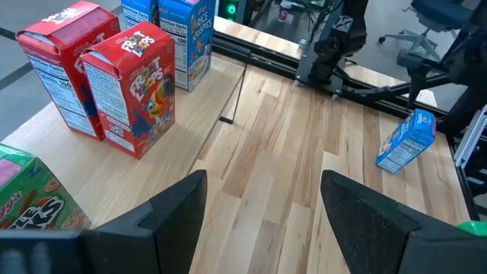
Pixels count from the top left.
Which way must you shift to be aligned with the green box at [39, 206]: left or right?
left
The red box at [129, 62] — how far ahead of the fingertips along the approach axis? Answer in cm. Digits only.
10.7
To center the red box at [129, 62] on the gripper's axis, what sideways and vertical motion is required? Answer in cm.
left 10.2 and up 4.6
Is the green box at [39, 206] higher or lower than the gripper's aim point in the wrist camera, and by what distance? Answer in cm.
down 4.0
